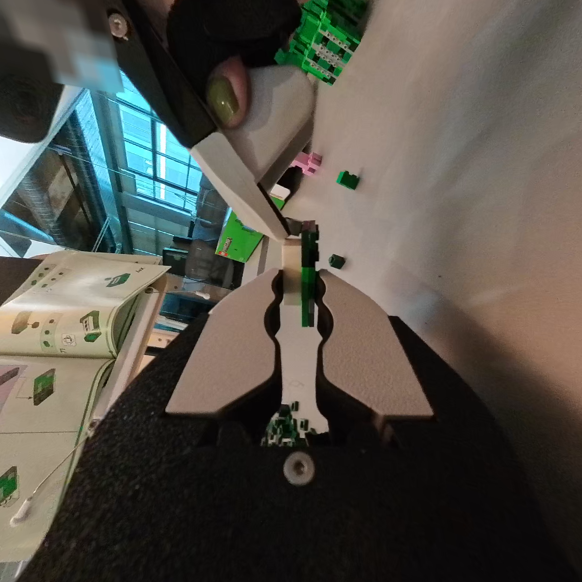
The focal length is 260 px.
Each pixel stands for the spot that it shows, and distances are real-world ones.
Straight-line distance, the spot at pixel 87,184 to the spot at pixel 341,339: 587 centimeters.
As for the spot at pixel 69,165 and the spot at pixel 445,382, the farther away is the spot at pixel 69,165.
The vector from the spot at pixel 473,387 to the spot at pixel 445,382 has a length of 4 centimeters.
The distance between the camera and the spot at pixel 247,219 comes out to 13 centimeters.
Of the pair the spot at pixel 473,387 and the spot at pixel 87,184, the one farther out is the spot at pixel 87,184.
